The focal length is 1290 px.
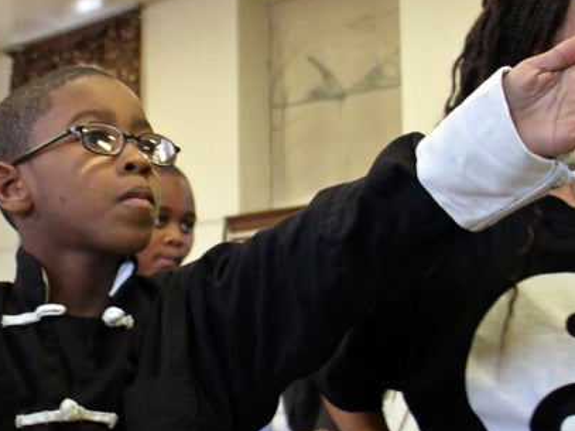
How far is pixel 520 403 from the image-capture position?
5.10ft

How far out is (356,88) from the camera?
31.9ft

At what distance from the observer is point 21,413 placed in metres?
1.53

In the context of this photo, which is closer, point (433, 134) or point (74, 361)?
point (433, 134)

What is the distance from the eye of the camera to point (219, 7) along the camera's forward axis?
1042 cm

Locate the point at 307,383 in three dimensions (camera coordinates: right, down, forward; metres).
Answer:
(0.09, 0.78, 5.98)

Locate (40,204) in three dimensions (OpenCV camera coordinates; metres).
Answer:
(-0.33, -0.02, 1.71)

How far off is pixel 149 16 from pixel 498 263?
977 cm

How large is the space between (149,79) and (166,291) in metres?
9.55

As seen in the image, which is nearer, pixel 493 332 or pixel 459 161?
pixel 459 161

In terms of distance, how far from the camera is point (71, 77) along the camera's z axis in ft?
5.71

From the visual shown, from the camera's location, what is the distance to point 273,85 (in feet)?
34.2

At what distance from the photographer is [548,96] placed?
4.20ft

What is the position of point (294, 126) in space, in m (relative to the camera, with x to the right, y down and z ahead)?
(0.05, -0.69, 10.19)

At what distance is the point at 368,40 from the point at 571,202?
810cm

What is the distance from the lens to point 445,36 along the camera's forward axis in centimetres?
881

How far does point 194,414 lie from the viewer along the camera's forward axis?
4.91ft

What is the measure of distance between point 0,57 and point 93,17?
1595 millimetres

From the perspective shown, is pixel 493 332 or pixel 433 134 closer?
pixel 433 134

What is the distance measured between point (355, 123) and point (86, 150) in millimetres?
8078

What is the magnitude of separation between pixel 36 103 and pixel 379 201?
1.97ft
